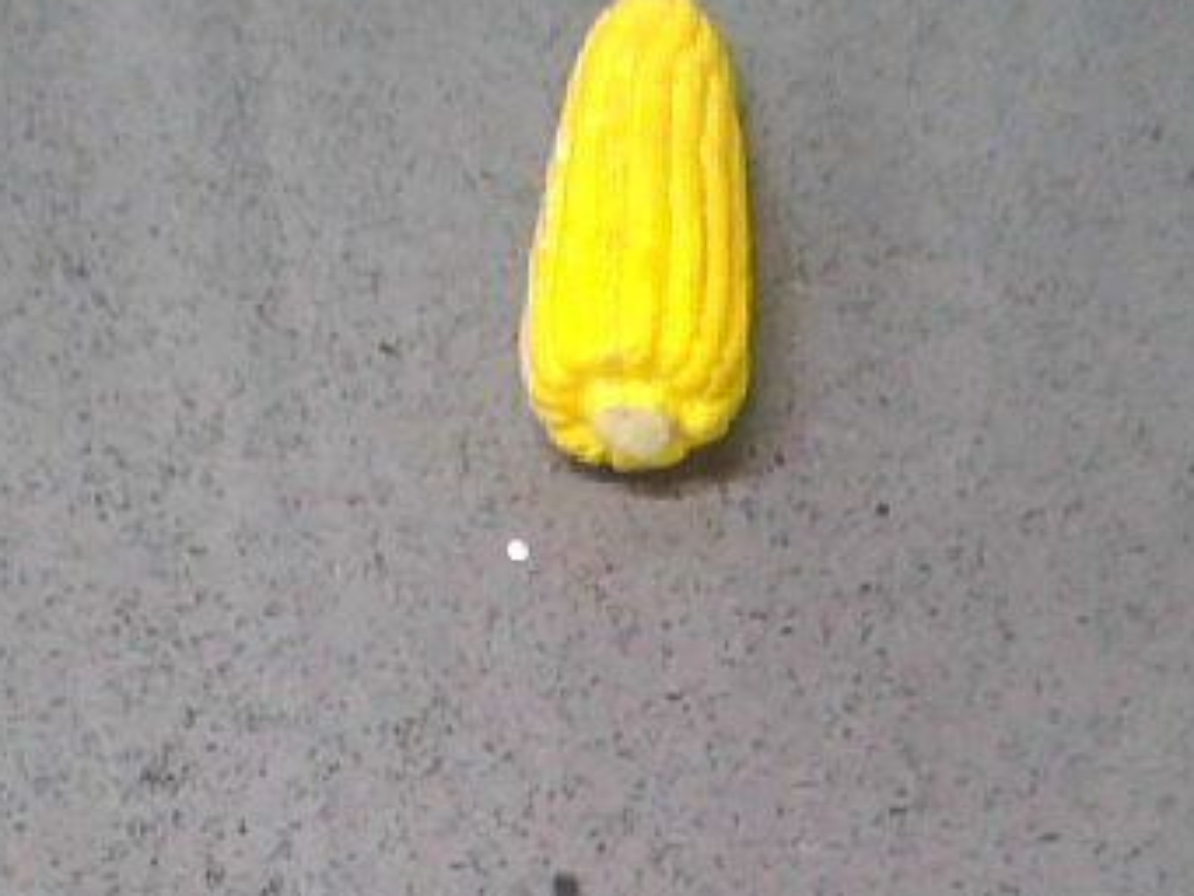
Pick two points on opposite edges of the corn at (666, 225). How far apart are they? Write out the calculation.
Real size ≈ 4.8 cm
Endpoints: (542, 219), (748, 229)
Apparent size = √((748 − 542)² + (229 − 219)²) = 206 px
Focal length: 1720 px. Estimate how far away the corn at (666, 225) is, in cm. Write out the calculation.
Distance from the camera = focal length × real size ÷ apparent size = 1720 × 4.8 ÷ 206 = 40.1 cm
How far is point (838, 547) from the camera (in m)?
0.381
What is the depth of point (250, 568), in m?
0.378
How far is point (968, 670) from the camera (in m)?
0.358
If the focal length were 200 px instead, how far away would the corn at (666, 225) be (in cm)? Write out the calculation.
Distance from the camera = focal length × real size ÷ apparent size = 200 × 4.8 ÷ 206 = 4.7 cm
